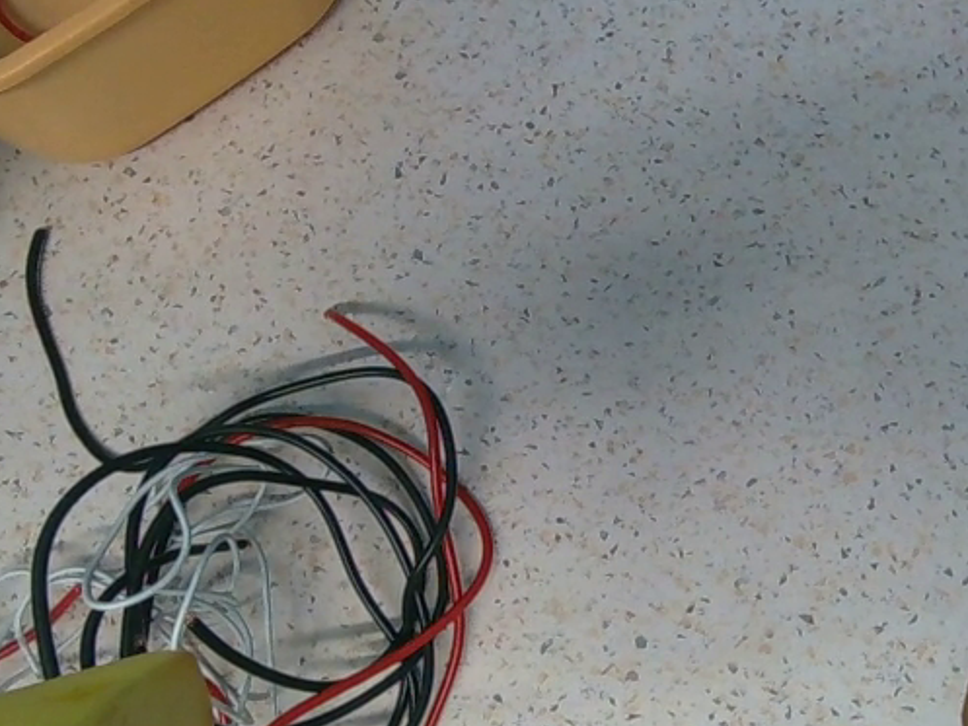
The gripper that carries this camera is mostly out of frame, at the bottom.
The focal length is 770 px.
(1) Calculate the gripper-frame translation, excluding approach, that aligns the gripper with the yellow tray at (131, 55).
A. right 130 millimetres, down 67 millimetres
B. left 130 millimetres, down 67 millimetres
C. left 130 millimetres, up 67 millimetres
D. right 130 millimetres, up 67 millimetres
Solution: C
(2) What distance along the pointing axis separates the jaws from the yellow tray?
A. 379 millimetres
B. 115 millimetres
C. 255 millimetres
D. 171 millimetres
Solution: D
